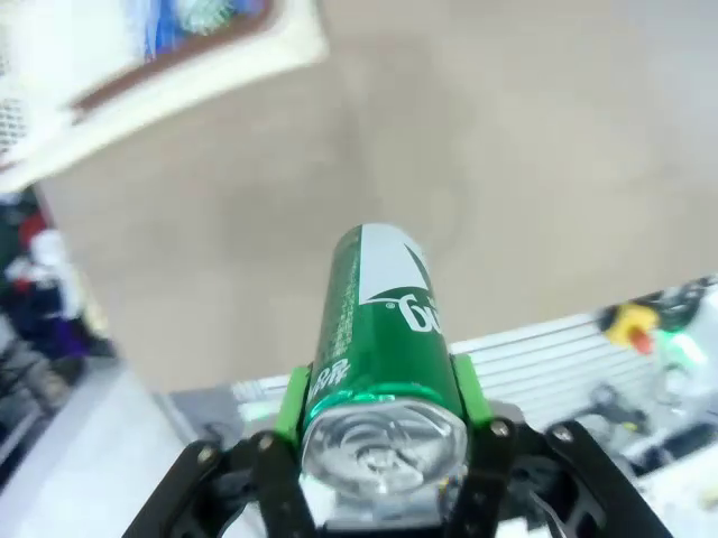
1. Work out how far the point at <44, 330> is from the camera's viewpoint. Answer in mm. Digits only.
1228
2. Measure the straight-line distance from the blue can at <185, 22> to the point at <643, 359>. Answer in mm. Digits only.
910
3. Not the pixel distance, the real one: how far is the point at <42, 489> from the point at <150, 165> in mm? Digits only.
1280
4. Tell me the distance from the camera to the blue can at <185, 22>. Answer in mm. Digits only.
296
5. Can you estimate how far the point at <491, 307> is from the point at <674, 223> in mm? Digits only.
279
